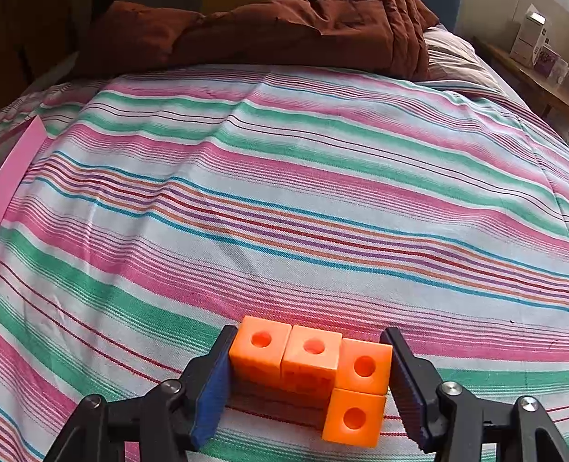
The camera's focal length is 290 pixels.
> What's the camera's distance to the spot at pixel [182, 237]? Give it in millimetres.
Roughly 149 mm
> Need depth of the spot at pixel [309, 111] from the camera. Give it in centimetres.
Roughly 22.9 cm
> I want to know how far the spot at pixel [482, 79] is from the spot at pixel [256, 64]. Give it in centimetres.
Roughly 34.3 cm
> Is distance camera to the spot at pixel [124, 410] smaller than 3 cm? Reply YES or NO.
NO
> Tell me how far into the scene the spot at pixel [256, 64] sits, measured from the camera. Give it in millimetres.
Roughly 291 mm
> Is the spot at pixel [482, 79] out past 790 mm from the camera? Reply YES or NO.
NO
